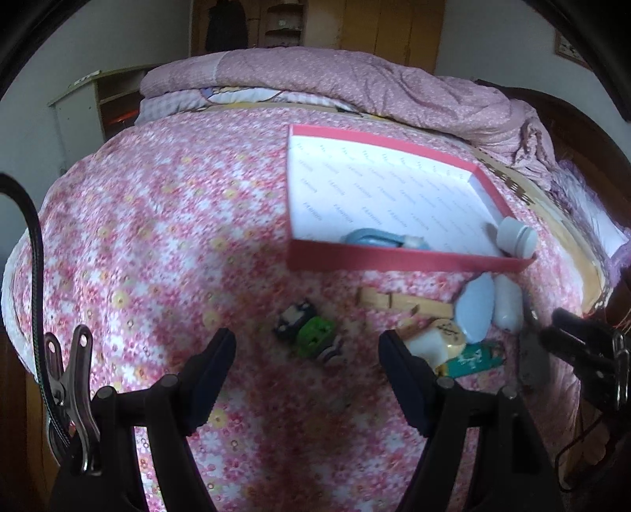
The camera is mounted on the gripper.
### I'd like the distance from the camera to the blue clip at (378, 238). (Unit: inches) Reply in plain English.
It's 6.8 inches away.

### I'd like the distance from the camera to the bed at (165, 220). (Unit: inches) Reply in plain English.
It's 7.2 inches away.

### I'd like the distance from the camera to the surface at (175, 245). (Unit: inches) Reply in plain English.
It's 6.8 inches away.

### I'd like the distance from the camera to the surface at (178, 248). (Unit: inches) Reply in plain English.
It's 6.8 inches away.

### I'd like the distance from the camera to the surface at (429, 203). (Unit: inches) Reply in plain English.
It's 9.4 inches away.

### I'd like the distance from the camera to the surface at (239, 172). (Unit: inches) Reply in plain English.
It's 9.0 inches away.

### Find how much deeper the surface at (159, 245) is than the surface at (134, 292) in this image. (Unit: inches) Reply in plain English.
Just about 1.3 inches.

